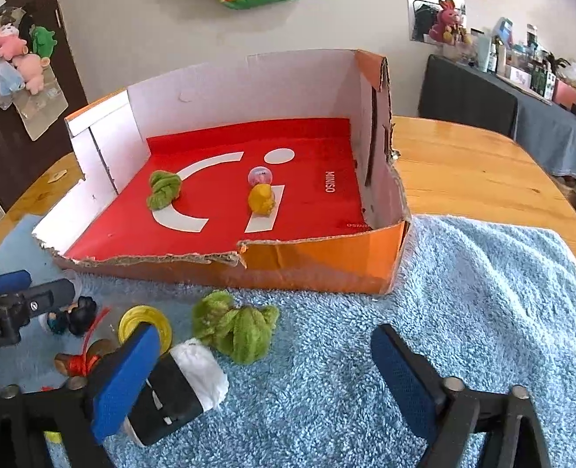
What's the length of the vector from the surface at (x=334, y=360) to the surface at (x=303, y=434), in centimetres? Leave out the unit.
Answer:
4.1
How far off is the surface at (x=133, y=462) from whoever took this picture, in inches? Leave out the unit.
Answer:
3.3
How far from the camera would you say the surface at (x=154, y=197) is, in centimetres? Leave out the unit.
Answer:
22.4
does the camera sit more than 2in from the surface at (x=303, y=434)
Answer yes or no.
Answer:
Yes.
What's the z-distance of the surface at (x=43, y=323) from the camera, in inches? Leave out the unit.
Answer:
5.1
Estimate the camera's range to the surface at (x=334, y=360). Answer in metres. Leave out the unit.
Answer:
0.125
